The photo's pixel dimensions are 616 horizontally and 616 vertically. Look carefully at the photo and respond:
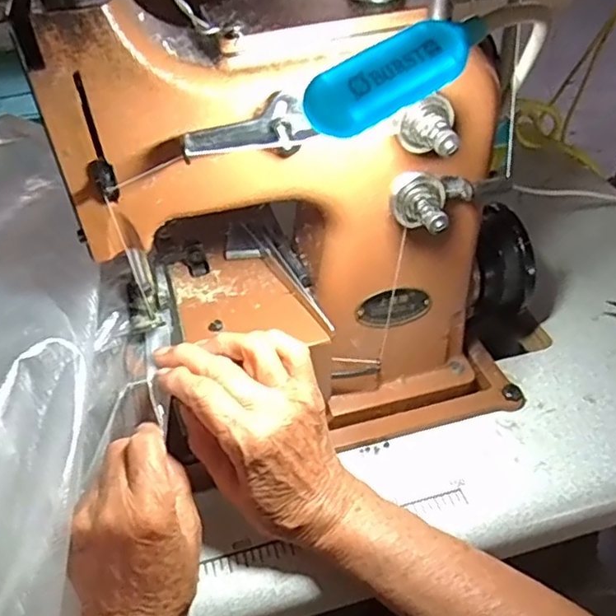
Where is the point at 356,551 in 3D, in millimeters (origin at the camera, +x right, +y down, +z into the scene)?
(28, 142, 354)

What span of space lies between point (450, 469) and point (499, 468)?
0.033 m

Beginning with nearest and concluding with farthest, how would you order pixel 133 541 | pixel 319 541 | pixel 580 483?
pixel 133 541 < pixel 319 541 < pixel 580 483

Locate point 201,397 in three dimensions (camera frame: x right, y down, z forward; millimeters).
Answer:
(-61, 51, 347)

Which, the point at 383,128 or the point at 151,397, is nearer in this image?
the point at 383,128

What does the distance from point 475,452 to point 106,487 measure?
25.5 centimetres

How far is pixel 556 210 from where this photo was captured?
635 millimetres

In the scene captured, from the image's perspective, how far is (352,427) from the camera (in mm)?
456

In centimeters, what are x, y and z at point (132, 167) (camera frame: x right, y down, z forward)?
(-9.3, -7.4, 32.1)

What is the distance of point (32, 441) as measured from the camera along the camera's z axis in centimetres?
34.5

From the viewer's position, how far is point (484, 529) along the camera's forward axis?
1.328 ft

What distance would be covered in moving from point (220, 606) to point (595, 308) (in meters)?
0.402

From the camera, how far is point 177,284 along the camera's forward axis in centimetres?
44.5

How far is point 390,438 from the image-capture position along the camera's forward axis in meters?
0.454

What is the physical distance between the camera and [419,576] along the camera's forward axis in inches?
13.50

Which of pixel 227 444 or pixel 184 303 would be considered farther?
pixel 184 303

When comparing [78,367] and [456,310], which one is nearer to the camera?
[78,367]

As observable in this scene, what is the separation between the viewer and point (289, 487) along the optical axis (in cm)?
35.6

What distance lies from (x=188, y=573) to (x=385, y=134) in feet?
0.872

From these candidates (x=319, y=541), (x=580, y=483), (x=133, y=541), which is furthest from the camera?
(x=580, y=483)

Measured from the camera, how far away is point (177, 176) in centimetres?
33.4

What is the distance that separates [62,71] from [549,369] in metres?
0.409
